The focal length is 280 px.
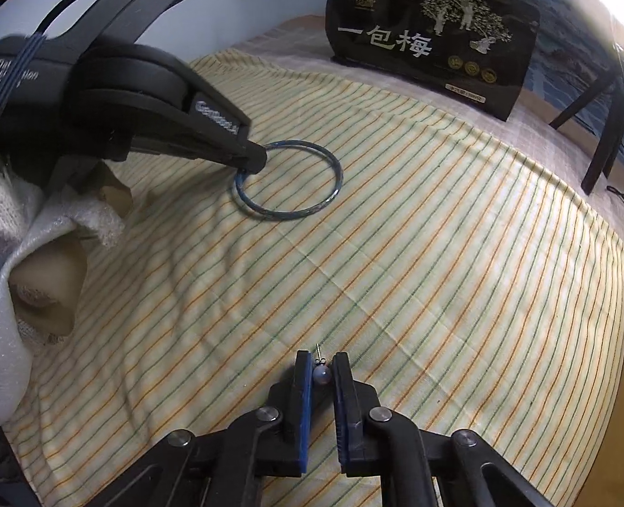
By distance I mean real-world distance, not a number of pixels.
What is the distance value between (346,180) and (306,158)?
34 millimetres

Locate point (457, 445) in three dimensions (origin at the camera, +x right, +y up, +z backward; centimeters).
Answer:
(4.1, -5.2, -5.7)

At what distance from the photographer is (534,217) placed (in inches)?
6.32

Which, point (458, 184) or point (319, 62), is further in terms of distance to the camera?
point (319, 62)

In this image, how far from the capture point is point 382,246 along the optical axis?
15.2cm

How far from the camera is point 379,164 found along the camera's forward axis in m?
0.186

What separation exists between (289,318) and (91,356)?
5.06 inches

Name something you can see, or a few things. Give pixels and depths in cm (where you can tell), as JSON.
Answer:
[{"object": "striped cloth", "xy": [407, 264], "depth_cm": 14.5}, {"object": "pearl earring", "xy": [320, 376], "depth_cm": 11.4}, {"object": "blue bangle", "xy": [288, 179]}]

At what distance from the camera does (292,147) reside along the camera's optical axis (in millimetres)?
198

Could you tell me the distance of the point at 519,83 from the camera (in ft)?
0.643

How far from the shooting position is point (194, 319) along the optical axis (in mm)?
135

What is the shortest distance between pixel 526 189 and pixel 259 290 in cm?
21.2

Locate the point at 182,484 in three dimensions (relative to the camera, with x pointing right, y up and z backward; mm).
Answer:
(-32, -54, -45)

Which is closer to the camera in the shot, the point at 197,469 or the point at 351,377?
the point at 197,469

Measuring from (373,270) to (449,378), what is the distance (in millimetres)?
67

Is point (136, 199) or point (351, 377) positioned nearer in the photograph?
point (351, 377)

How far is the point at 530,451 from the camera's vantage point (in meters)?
0.084

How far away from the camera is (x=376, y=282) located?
5.53 inches
